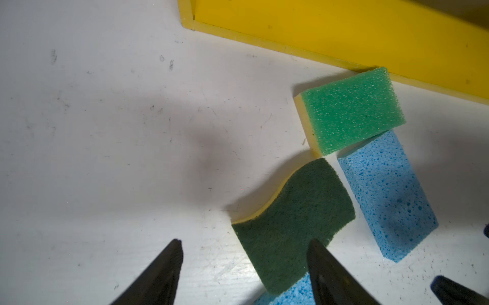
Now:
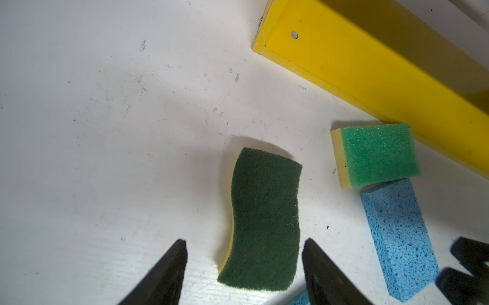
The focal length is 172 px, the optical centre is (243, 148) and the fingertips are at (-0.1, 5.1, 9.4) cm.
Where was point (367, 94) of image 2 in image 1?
[329, 46]
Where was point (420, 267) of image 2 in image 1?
[414, 222]
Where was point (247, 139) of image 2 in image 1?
[195, 132]
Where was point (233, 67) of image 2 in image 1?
[164, 54]
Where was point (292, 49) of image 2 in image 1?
[228, 14]
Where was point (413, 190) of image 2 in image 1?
[398, 141]
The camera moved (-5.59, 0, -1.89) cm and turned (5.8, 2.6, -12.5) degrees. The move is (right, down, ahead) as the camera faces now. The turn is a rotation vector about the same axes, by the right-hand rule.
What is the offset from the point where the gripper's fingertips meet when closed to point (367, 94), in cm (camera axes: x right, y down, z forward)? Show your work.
Same point in image 1: (329, 46)
Lens distortion: small
With the camera's turn undone = (329, 46) rotated by (-5.8, -2.6, 12.5) degrees = (333, 88)
Parallax in x = 333 − 367 = -34 px
Pixels from centre = 333 − 243 = 90 px
Depth = (focal length × move right − pixels from centre × move ahead) / parallax = (172 × (-5.59) − 90 × (-1.89)) / (-34) = (-961.48 − (-170.1)) / (-34) = -791.38 / (-34) = 23.3 cm
Right of the camera ≈ 16.8 cm
Down from the camera ≈ -6.9 cm
Offset = (right, down, depth) − fingertips = (16.8, -6.9, 23.3) − (-0.1, 5.1, 9.4) = (16.9, -12.0, 13.9) cm
Between the fingers? no
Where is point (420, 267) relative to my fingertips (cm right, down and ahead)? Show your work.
Same point in image 1: (414, 222)
Lens distortion: small
With the camera's turn undone = (414, 222) rotated by (-5.8, -2.6, 12.5) degrees = (387, 276)
Parallax in x = 387 − 420 = -33 px
Pixels from centre = 387 − 243 = 144 px
Depth = (focal length × move right − pixels from centre × move ahead) / parallax = (172 × (-5.59) − 144 × (-1.89)) / (-33) = (-961.48 − (-272.16)) / (-33) = -689.32 / (-33) = 20.9 cm
Right of the camera ≈ 21.6 cm
Down from the camera ≈ 13.6 cm
Offset = (right, down, depth) − fingertips = (21.6, 13.6, 20.9) − (-0.1, 5.1, 9.4) = (21.7, 8.5, 11.5) cm
Between the fingers? no
